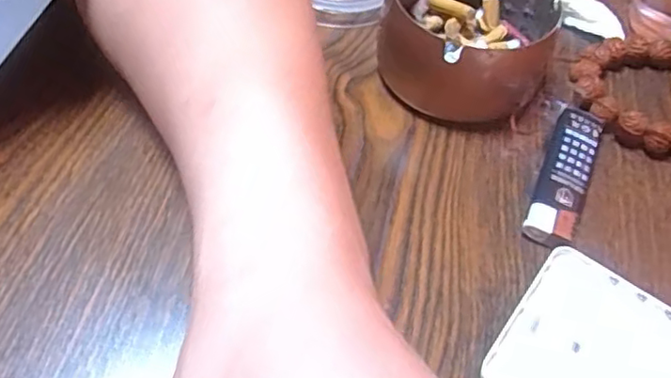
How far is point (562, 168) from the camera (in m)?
0.290
